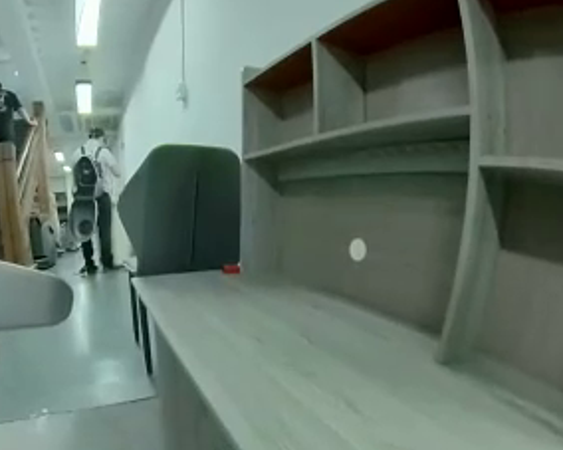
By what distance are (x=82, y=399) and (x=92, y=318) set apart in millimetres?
891

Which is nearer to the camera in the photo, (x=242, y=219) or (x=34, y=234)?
(x=242, y=219)

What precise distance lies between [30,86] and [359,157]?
4047 mm

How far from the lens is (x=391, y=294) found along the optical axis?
60.4 cm

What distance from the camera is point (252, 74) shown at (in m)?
0.854

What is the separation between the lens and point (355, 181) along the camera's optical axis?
701 mm

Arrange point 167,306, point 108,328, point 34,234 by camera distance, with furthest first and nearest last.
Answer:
1. point 34,234
2. point 108,328
3. point 167,306

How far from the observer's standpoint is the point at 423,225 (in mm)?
561

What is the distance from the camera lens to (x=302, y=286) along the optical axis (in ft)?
2.509

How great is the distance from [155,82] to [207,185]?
6.158ft

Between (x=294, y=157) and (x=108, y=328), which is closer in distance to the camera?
(x=294, y=157)

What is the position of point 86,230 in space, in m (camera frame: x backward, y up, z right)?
(-2.605, 0.045, -1.896)

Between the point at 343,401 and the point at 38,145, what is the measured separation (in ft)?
14.097

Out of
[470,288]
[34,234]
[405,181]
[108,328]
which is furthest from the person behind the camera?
[34,234]

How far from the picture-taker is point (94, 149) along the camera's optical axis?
8.930ft

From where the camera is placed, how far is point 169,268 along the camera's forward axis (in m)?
0.895

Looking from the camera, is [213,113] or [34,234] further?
[34,234]

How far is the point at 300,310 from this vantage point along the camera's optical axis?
568 millimetres

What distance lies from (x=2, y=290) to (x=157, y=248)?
0.832 meters

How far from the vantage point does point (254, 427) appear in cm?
21.4

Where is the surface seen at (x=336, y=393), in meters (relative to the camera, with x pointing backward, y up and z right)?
(-0.284, -0.172, 0.065)

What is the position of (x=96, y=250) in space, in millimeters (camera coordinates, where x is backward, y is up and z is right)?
(-2847, -178, -1970)

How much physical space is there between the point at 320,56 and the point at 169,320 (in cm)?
58.1
